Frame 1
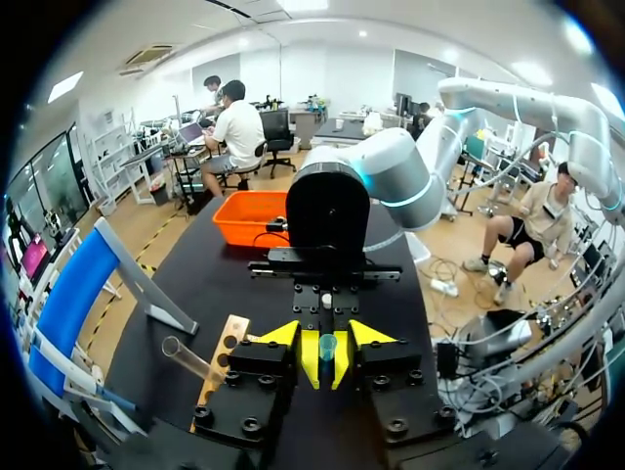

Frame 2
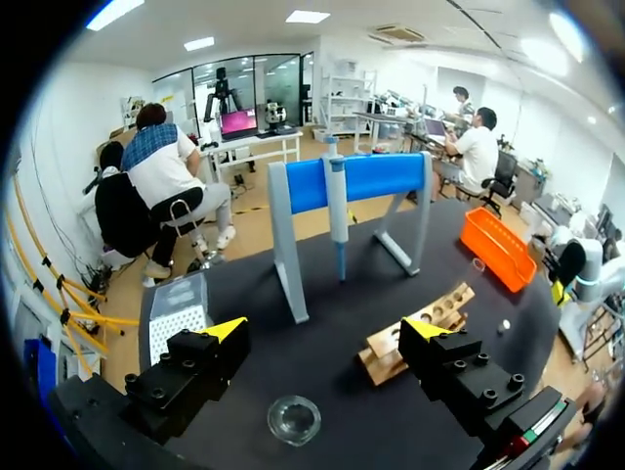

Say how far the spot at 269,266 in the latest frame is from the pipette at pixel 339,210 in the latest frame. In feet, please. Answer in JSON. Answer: {"result_ft": 0.9}
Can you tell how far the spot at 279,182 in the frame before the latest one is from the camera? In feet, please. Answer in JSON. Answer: {"result_ft": 8.3}
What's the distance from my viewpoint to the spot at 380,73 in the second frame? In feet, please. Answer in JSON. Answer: {"result_ft": 12.0}
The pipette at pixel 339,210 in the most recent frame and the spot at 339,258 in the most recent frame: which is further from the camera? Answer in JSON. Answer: {"result": "spot at 339,258 in the most recent frame"}
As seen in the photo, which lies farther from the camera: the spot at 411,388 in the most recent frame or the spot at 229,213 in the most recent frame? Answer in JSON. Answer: {"result": "spot at 229,213 in the most recent frame"}
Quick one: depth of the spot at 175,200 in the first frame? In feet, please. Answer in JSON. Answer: {"result_ft": 7.4}
